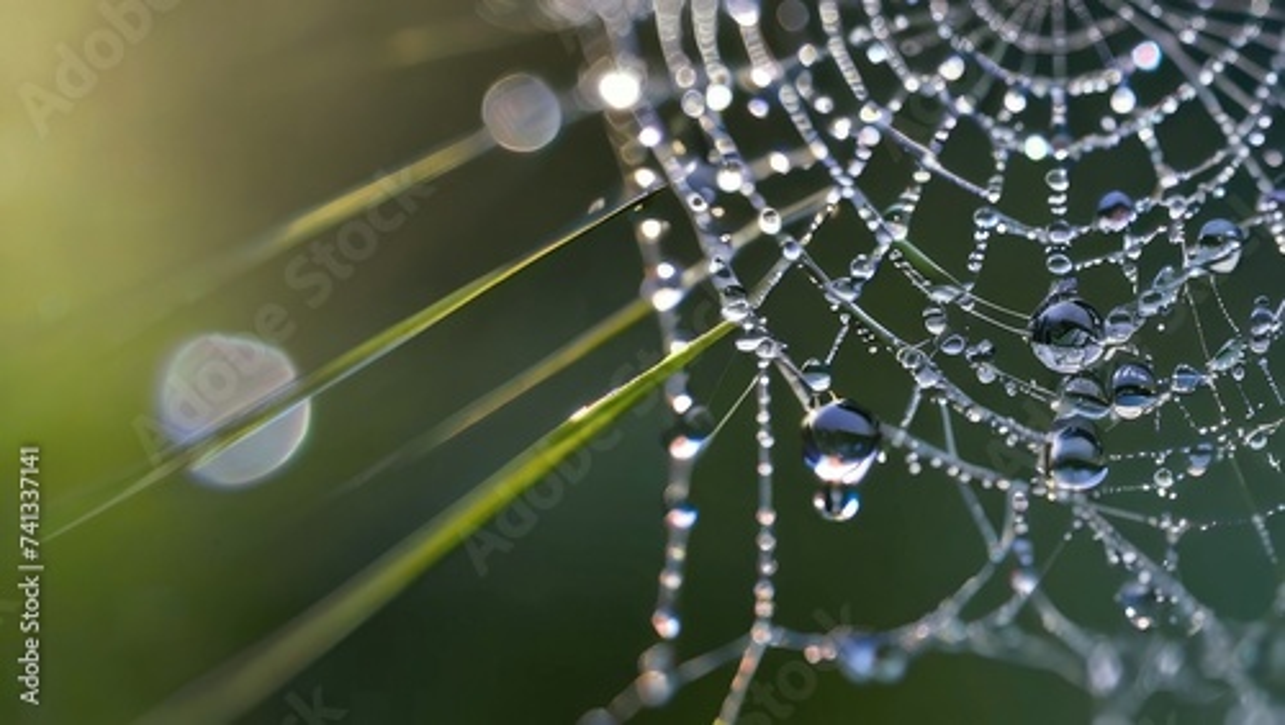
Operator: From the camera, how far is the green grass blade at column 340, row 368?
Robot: 69 mm
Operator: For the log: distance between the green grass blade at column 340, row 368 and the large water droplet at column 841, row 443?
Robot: 21 mm
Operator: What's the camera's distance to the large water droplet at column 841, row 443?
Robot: 83 mm
